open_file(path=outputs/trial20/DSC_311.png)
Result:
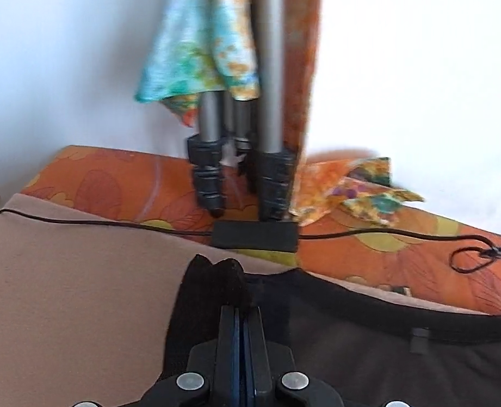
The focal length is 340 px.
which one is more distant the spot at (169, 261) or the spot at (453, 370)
spot at (169, 261)
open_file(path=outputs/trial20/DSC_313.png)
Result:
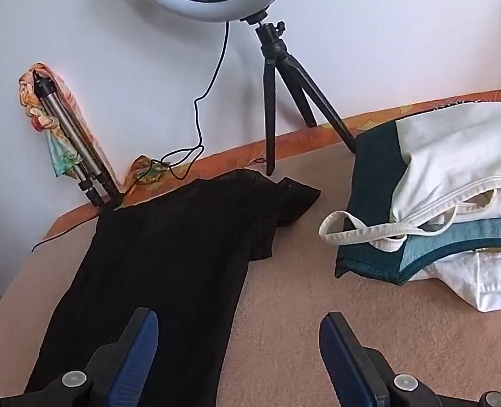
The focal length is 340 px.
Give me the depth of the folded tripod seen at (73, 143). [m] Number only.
0.584
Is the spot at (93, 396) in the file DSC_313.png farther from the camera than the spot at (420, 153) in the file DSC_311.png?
nope
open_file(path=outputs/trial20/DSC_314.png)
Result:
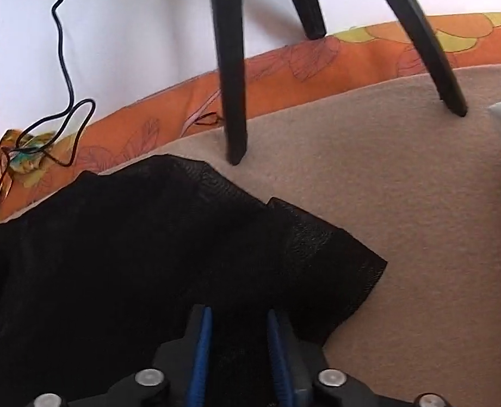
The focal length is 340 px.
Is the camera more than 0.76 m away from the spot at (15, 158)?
nope
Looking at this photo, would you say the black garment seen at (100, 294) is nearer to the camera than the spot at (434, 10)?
yep
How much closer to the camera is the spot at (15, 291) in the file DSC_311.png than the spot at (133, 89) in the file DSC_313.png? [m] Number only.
0.324
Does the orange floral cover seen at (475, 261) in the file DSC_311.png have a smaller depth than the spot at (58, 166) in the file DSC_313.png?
yep
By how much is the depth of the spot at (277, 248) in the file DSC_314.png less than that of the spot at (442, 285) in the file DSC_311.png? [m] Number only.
0.094
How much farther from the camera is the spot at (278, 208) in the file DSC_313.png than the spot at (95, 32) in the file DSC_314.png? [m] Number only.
0.144
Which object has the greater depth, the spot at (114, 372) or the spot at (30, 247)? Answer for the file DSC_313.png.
spot at (30, 247)
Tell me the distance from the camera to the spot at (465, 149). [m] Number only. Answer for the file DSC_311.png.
0.216
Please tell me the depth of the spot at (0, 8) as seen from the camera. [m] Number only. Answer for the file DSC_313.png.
0.446
